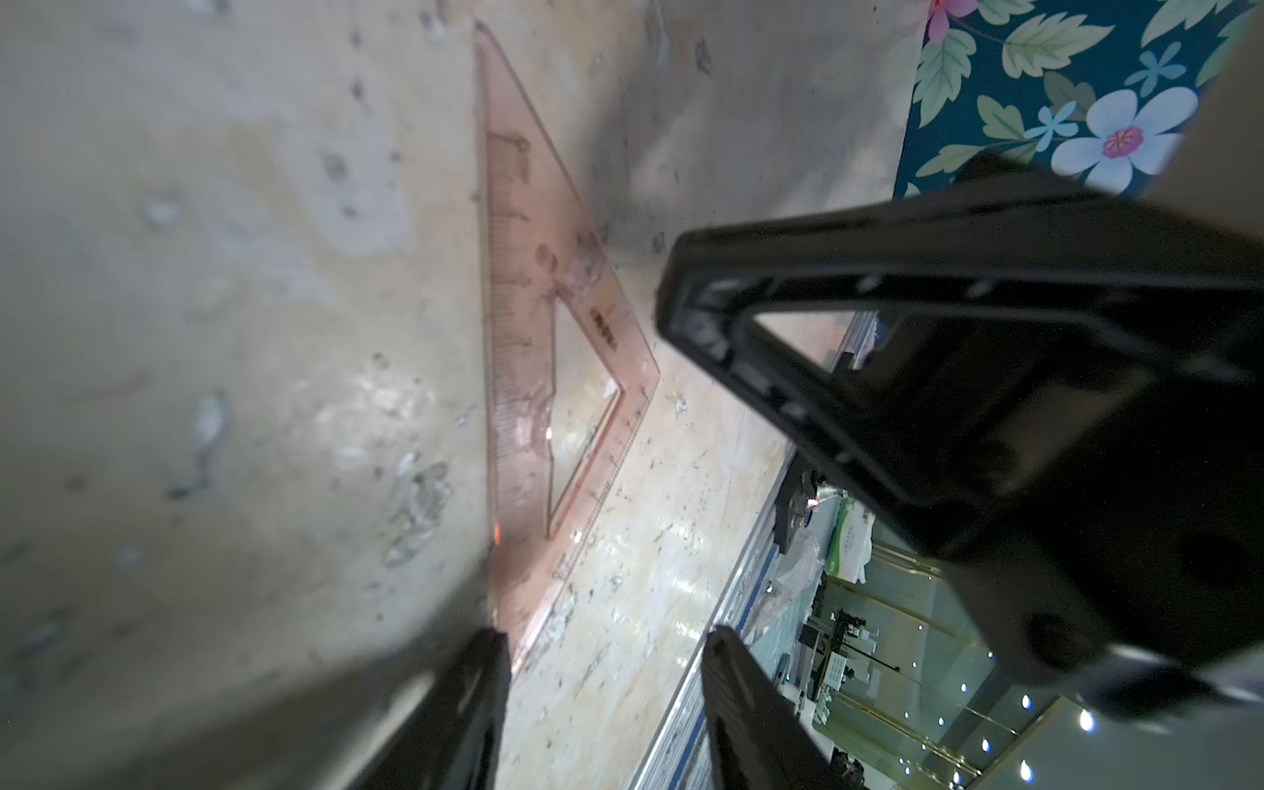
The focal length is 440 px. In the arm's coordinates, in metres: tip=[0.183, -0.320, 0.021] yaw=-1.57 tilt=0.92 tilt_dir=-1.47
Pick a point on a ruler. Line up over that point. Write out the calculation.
Ruler: at (550, 270)
Going straight down, the gripper lands at: (610, 647)
Offset right in the picture ~ 0.001 m
Offset up in the picture ~ 0.073 m
Picture right, in the arm's axes = (cos(yaw), sin(yaw)) = (cos(-1.57), sin(-1.57)) = (0.001, -1.000)
Picture up, in the arm's axes = (-sin(yaw), cos(yaw)) = (1.000, 0.001)
Move = offset right * picture right + offset up * picture up = 0.001 * (0.001, -1.000) + 0.073 * (1.000, 0.001) = (0.073, -0.001) m
Goal = tip + move = (0.183, -0.320) + (0.073, -0.001) = (0.256, -0.321) m
Distance to move = sqrt(0.073**2 + (-0.001)**2) = 0.073 m
Already lined up (within 0.02 m)? 0.073 >= 0.02, so no
